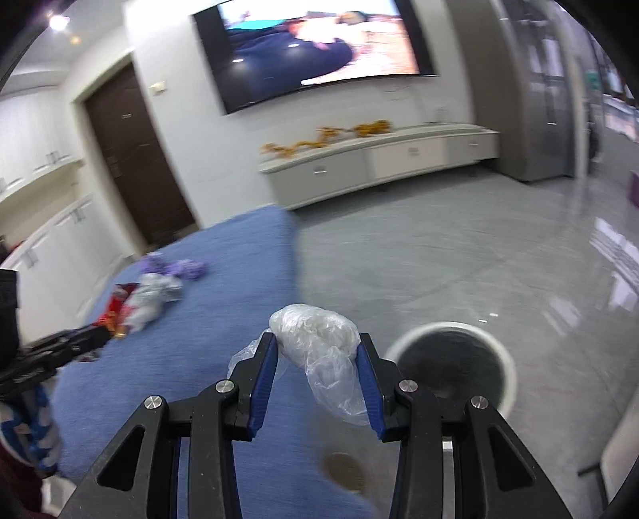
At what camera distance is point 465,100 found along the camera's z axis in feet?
4.496

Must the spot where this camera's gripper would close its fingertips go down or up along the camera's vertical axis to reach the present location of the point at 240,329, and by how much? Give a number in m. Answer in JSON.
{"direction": "down", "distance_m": 0.026}

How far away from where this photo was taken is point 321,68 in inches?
44.39

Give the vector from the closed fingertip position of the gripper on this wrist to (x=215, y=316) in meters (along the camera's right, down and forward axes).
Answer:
(-0.137, 0.016, 0.182)

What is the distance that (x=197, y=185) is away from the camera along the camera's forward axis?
153.2cm

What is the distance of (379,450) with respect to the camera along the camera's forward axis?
1.598 feet

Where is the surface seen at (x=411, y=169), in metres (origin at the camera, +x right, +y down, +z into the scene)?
(0.642, -0.723, 1.435)

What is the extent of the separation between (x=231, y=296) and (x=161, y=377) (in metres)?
0.152

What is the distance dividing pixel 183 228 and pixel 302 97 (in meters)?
1.726

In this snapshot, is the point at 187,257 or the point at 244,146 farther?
the point at 244,146

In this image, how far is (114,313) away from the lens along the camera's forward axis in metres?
0.335

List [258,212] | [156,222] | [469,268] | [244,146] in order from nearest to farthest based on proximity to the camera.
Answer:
[258,212] < [469,268] < [244,146] < [156,222]

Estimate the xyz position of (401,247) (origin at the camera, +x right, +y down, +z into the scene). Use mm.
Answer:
(399, -141, 1094)

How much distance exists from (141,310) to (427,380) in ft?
2.004

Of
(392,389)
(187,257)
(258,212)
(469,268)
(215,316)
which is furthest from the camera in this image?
(469,268)

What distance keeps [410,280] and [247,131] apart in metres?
1.351

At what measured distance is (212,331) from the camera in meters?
0.291

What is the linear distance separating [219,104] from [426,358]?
1725 mm

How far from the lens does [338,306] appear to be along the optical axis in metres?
0.916

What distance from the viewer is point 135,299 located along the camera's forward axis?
318 millimetres

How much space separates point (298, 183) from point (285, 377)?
132.7 centimetres

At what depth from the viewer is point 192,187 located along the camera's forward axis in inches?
60.23

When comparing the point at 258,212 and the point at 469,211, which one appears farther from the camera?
the point at 469,211

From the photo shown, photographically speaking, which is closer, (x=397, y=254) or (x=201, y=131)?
(x=397, y=254)

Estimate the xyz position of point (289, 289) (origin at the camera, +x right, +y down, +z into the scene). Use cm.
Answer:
(-3.4, 1.6, 32.6)

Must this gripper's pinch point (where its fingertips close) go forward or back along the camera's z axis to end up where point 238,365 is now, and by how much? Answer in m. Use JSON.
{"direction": "back", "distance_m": 0.037}

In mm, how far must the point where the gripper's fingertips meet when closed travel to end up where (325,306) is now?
807
